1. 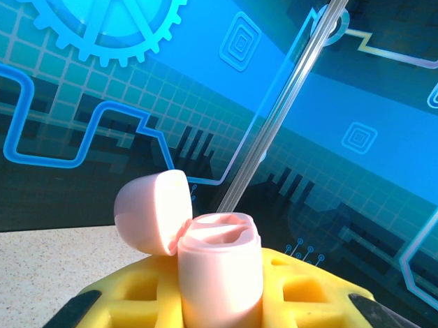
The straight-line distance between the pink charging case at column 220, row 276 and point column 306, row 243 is 81.9 cm.
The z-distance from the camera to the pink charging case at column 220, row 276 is 5.6 cm.
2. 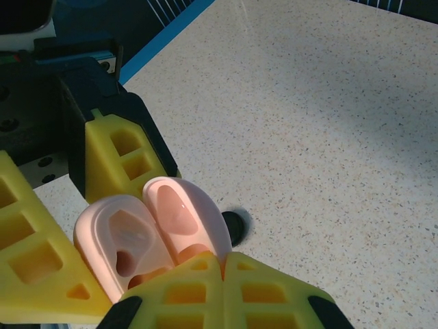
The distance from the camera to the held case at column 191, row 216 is 8.8 cm.
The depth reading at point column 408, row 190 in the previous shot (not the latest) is 66.6 cm.
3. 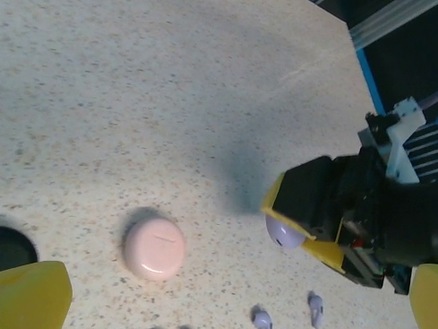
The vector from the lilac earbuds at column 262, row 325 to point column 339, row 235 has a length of 14.4 cm.
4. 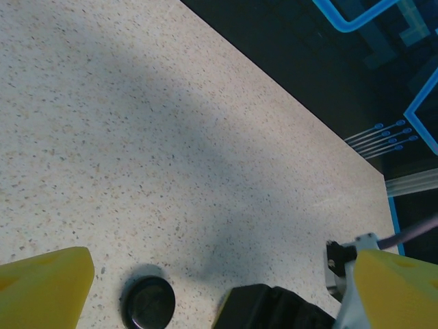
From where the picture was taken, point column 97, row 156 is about 26.0 cm away.
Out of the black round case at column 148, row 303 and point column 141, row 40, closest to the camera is the black round case at column 148, row 303.
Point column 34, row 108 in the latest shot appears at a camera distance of 23.7 cm.
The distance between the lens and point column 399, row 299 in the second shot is 27.3 cm.
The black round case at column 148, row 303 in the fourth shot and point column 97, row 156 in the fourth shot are 14.5 cm apart.
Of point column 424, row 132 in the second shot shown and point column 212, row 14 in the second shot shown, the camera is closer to point column 424, row 132 in the second shot shown.
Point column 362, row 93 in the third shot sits 68.4 cm from the camera.
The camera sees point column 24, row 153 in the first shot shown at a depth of 46.1 cm.
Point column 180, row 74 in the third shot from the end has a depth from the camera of 55.6 cm.
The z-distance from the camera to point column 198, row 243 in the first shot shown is 6.2 cm.
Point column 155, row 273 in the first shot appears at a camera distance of 6.8 cm.
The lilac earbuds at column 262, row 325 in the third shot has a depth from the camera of 32.9 cm.
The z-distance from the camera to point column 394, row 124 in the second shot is 34.9 cm.
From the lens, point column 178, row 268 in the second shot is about 7.8 cm away.
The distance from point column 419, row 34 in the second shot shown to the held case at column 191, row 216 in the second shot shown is 48.1 cm.
